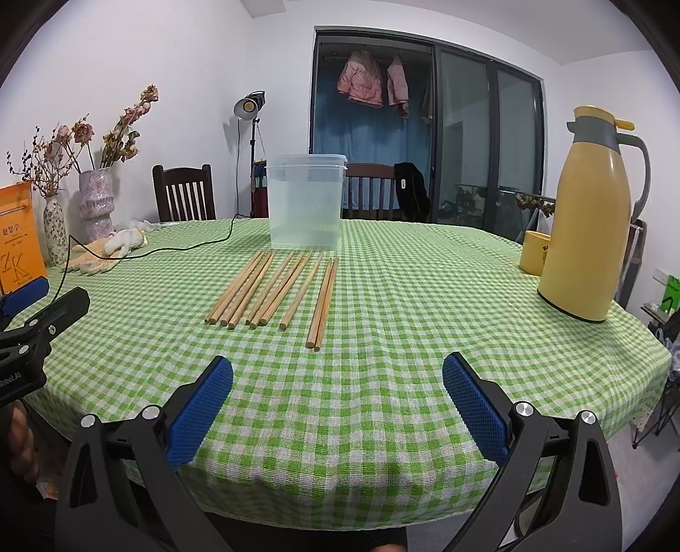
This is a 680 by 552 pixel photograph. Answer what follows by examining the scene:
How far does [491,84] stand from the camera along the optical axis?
1.657m

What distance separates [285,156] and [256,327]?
32.2 cm

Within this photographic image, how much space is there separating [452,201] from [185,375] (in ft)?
8.289

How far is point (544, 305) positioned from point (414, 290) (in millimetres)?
206

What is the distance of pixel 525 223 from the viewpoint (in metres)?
2.191

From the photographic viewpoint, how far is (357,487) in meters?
0.102

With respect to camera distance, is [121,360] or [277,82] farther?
[277,82]

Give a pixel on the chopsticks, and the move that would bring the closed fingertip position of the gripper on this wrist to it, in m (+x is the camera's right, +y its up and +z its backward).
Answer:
(272, 288), offset (-0.083, 0.026, -0.194)

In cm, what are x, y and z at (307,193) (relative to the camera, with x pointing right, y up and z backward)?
(-5.2, 15.5, -44.5)

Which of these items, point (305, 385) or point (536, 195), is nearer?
point (305, 385)

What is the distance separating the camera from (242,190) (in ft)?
6.139

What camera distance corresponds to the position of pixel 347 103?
274.3 centimetres

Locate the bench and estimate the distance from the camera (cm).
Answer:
(403, 305), 29.0 cm

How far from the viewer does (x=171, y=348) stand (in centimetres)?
19.2

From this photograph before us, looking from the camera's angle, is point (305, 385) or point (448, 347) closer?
point (305, 385)

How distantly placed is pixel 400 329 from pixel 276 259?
0.260 m

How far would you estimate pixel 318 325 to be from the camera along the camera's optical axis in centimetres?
24.2

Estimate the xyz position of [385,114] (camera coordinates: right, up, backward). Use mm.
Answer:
(611, 2105, -2796)

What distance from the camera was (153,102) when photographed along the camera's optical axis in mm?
760

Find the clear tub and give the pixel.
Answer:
(305,201)
